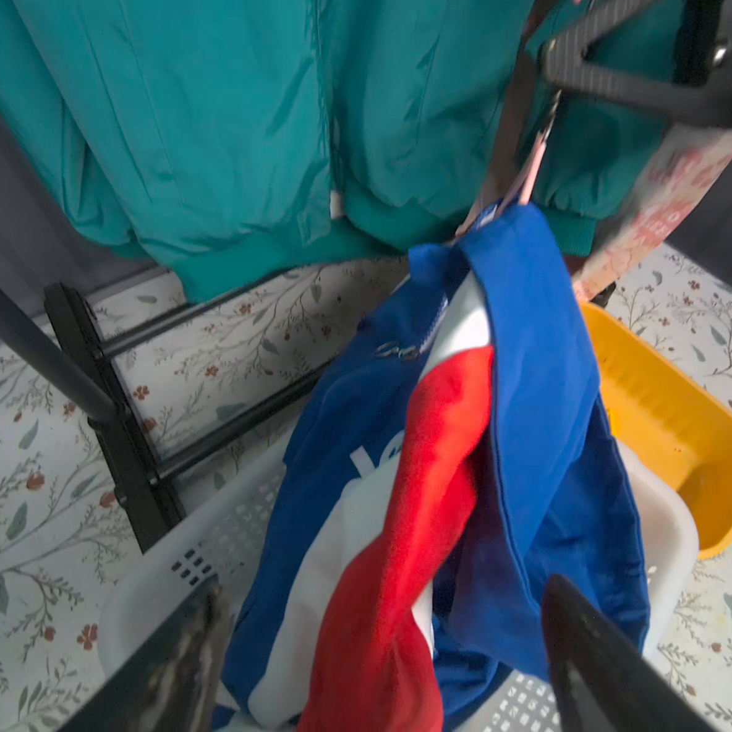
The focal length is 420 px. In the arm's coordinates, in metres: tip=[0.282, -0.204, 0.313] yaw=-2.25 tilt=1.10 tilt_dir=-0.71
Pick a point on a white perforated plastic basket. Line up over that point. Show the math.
White perforated plastic basket: pixel (217, 540)
Spot straight below the gripper: (360, 661)
Gap right in the picture ≈ -0.104 m
Gap up in the picture ≈ 0.063 m
Picture right, in the arm's axes = (cos(yaw), sin(yaw)) = (cos(-2.25), sin(-2.25)) = (-0.628, -0.778)
Picture up, in the arm's axes = (-sin(yaw), cos(yaw)) = (0.778, -0.628)
Move = gap right · picture right + gap up · picture up = -0.104 · (-0.628, -0.778) + 0.063 · (0.778, -0.628) = (0.114, 0.041) m
Target = tip + move = (0.282, -0.204) + (0.114, 0.041) = (0.396, -0.163) m
Length of the move = √(0.114² + 0.041²) = 0.121 m
Lined up already (within 0.02 m)? 0.121 ≥ 0.02, so no
